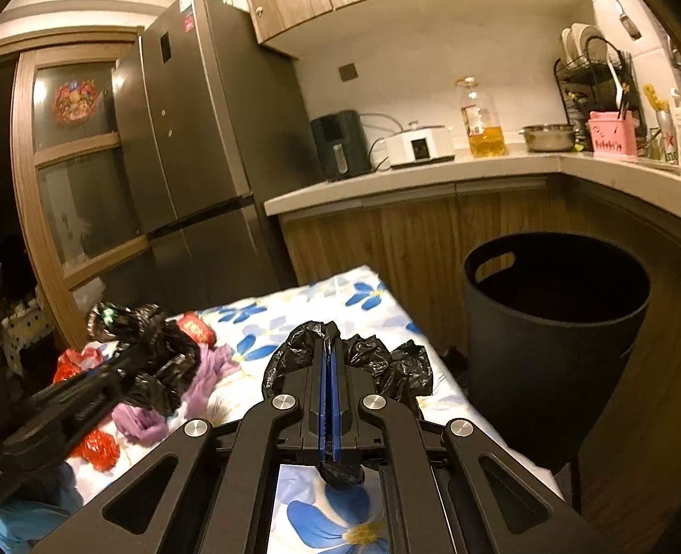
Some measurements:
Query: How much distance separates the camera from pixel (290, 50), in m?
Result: 1.017 m
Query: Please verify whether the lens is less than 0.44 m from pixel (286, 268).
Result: No
